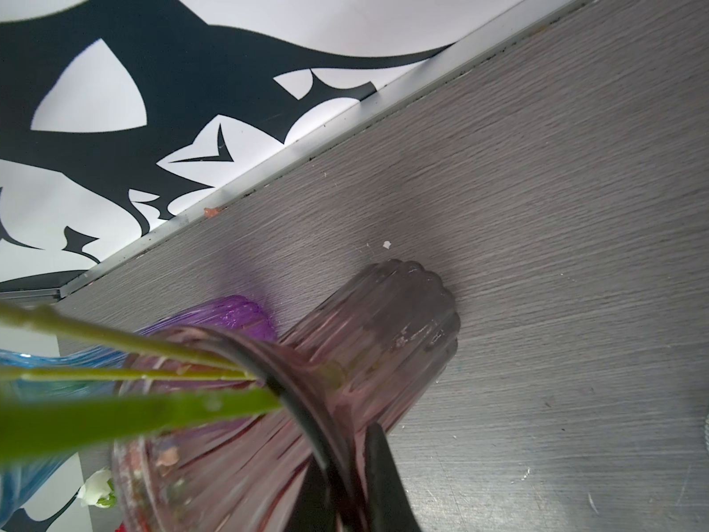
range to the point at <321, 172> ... 319 mm
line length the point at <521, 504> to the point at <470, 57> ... 352 mm
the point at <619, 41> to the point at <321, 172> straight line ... 254 mm
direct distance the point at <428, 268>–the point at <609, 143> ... 155 mm
